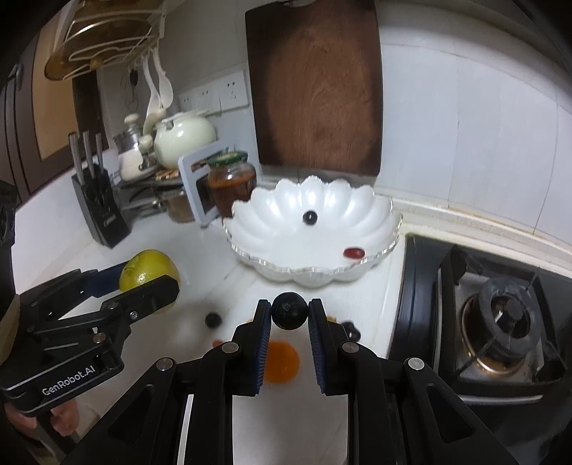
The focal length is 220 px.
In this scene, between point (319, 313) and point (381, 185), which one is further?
point (381, 185)

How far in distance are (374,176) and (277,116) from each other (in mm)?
233

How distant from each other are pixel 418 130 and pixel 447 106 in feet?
0.26

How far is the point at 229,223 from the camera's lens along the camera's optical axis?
347 millimetres

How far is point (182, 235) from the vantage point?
18.23 inches

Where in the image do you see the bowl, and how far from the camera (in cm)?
(388,222), 33.3 cm

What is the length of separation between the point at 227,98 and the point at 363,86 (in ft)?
1.06

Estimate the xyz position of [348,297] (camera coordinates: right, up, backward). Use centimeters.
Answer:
(7.9, -6.8, -28.4)

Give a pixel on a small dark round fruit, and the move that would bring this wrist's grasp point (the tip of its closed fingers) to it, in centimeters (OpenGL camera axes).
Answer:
(290, 310), offset (0.0, 0.1, 1.2)

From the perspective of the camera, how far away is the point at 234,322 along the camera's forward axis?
0.882 feet

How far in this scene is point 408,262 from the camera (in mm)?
317

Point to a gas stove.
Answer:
[501,318]

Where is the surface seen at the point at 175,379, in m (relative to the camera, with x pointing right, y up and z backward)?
(-0.041, -0.048, -0.061)

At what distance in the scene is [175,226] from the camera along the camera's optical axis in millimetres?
504

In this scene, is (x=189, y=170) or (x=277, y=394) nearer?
(x=277, y=394)

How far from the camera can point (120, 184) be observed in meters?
0.49

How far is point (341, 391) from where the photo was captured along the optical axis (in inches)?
2.61

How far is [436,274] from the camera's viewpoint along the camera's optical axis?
28.5cm

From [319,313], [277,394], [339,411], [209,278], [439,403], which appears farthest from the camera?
[209,278]

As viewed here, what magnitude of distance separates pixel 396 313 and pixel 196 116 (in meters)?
0.54
